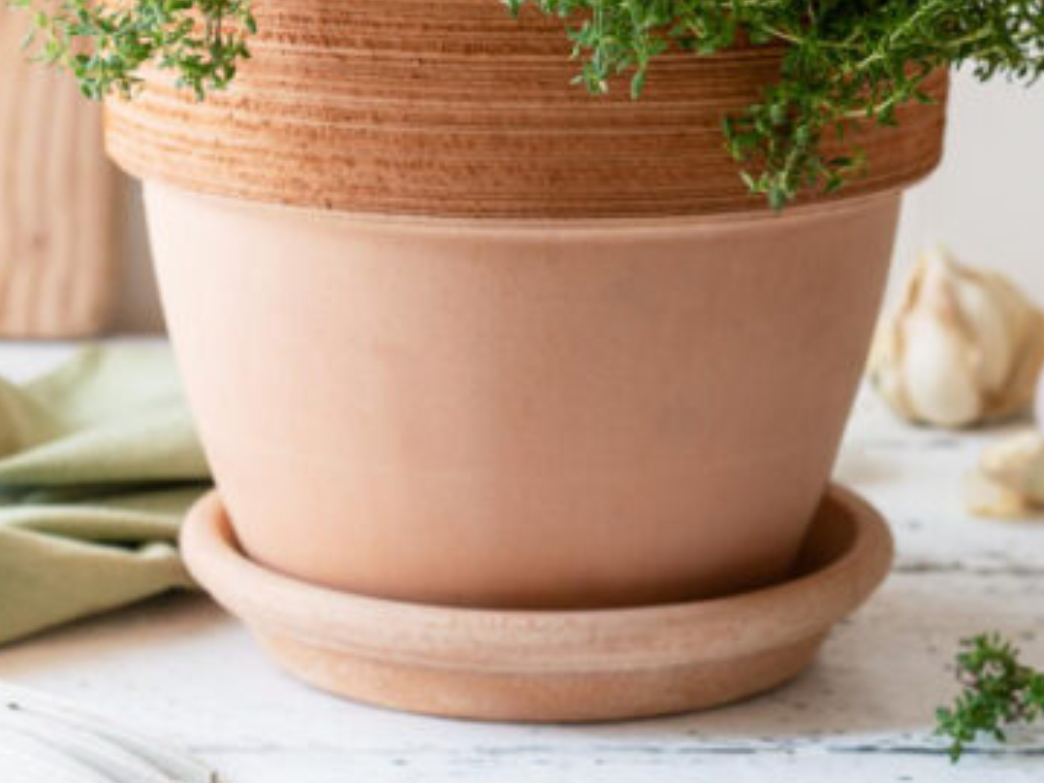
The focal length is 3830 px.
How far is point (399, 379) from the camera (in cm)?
90.1
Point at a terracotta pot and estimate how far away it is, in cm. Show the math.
Location: (504, 304)
Endpoints: (114, 158), (841, 414)
Apparent size = sqrt((841 - 114)**2 + (414 - 158)**2) = 771 px
Real size ~ 18.1 cm
Distance = focal length * real size / apparent size = 3830 * 18.1 / 771 = 89.9 cm
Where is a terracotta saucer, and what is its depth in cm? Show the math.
Location: (548, 638)
Endpoints: (228, 609), (885, 574)
Apparent size = sqrt((885 - 228)**2 + (609 - 574)**2) = 658 px
Real size ~ 15.9 cm
Distance = focal length * real size / apparent size = 3830 * 15.9 / 658 = 92.5 cm
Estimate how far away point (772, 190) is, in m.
0.870
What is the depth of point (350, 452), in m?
0.913
